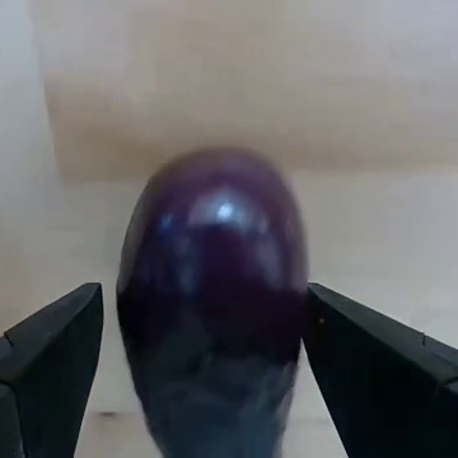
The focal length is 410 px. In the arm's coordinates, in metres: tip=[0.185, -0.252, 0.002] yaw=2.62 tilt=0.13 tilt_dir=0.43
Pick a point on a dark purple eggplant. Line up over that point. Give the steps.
Dark purple eggplant: pixel (213, 299)
Spot straight below the gripper: (206, 304)
Gap right in the picture: about 0.001 m
Gap up in the picture: about 0.014 m
Picture right, in the arm's axes = (cos(yaw), sin(yaw)) = (cos(2.62), sin(2.62)) = (-0.867, 0.498)
Picture up, in the arm's axes = (-sin(yaw), cos(yaw)) = (-0.498, -0.867)
Move = gap right * picture right + gap up * picture up = 0.001 * (-0.867, 0.498) + 0.014 * (-0.498, -0.867) = (-0.008, -0.012) m
Target = tip + move = (0.185, -0.252) + (-0.008, -0.012) = (0.177, -0.264) m
Length of the move = sqrt((-0.008)^2 + (-0.012)^2) = 0.014 m
Already lined up (within 0.02 m)? 0.014 < 0.02, so yes
